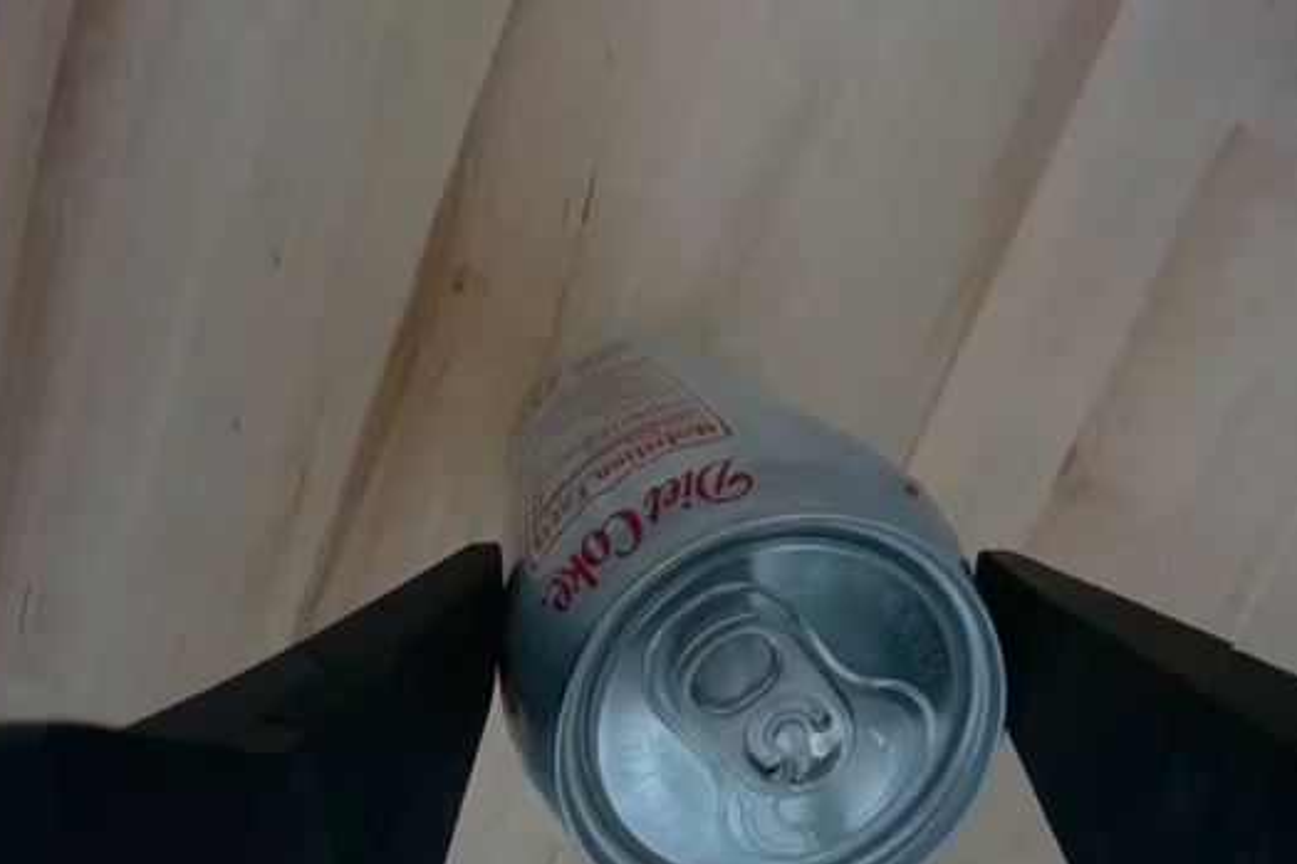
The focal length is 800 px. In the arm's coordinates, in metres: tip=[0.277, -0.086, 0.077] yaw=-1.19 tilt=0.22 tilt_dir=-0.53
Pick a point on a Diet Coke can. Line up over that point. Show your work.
Diet Coke can: at (741, 657)
Where the gripper would land: (759, 593)
Offset right in the picture: about -0.007 m
Offset up in the picture: about 0.001 m
Picture right, in the arm's axes = (cos(yaw), sin(yaw)) = (cos(-1.19), sin(-1.19)) = (0.372, -0.928)
Picture up, in the arm's axes = (-sin(yaw), cos(yaw)) = (0.928, 0.372)
Move = offset right * picture right + offset up * picture up = -0.007 * (0.372, -0.928) + 0.001 * (0.928, 0.372) = (-0.002, 0.007) m
New position = tip + move = (0.277, -0.086) + (-0.002, 0.007) = (0.275, -0.079) m
Distance to move = sqrt((-0.002)^2 + 0.007^2) = 0.007 m
Lined up to begin with (within 0.02 m)? 0.007 < 0.02, so yes
